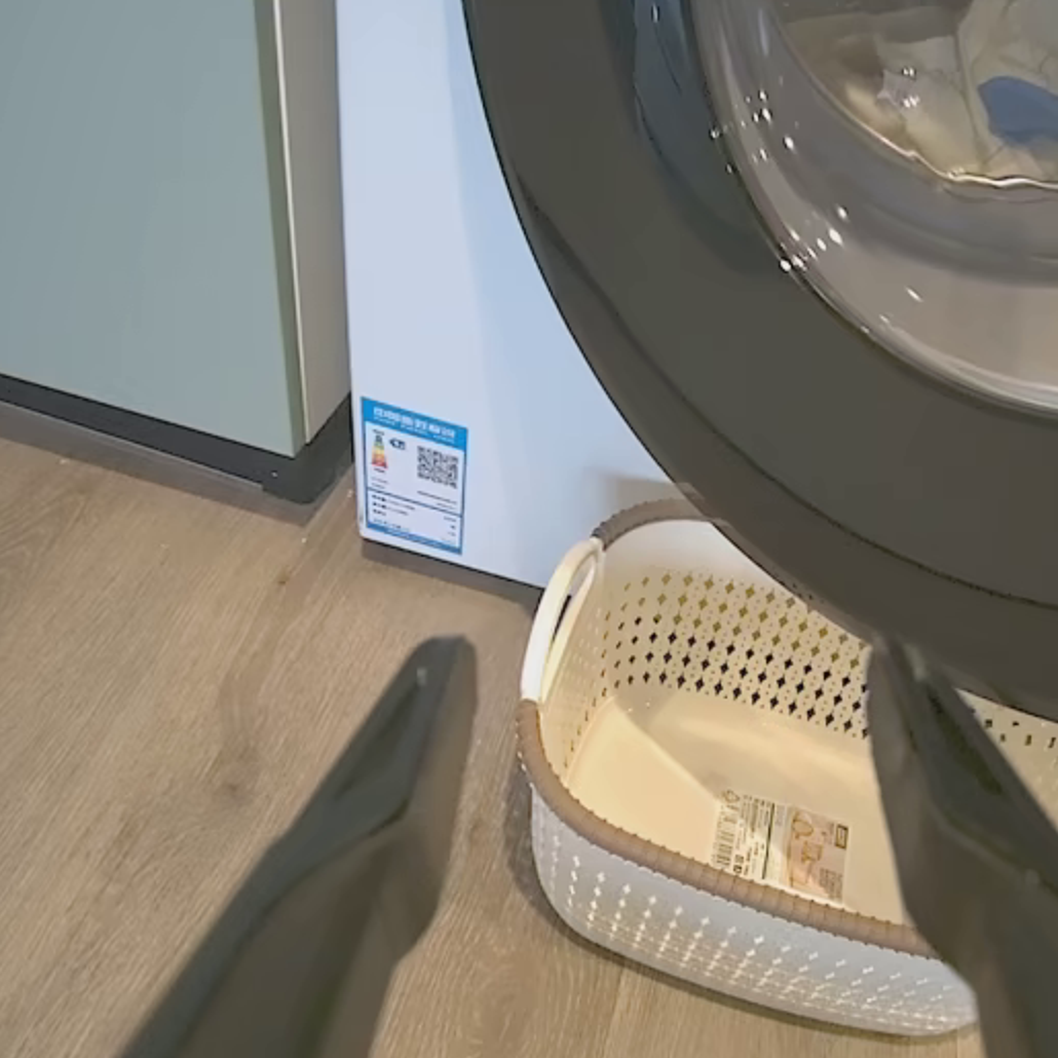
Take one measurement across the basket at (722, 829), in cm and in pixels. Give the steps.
True size ≈ 26.1 cm
Opposite edges: (626, 514), (777, 1009)
Size in the image = √((777 − 626)² + (1009 − 514)²) = 518 px
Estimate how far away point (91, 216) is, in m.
0.539
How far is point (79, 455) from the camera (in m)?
0.734
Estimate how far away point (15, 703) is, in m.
0.586
